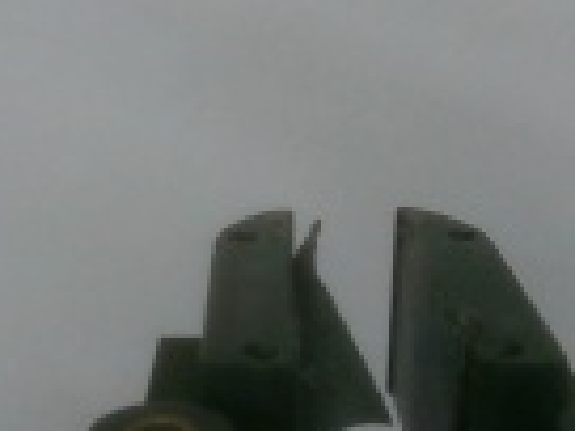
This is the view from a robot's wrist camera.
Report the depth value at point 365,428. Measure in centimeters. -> 16.2
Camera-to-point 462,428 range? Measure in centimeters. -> 7.7
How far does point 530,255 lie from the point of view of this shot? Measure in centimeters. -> 17.6
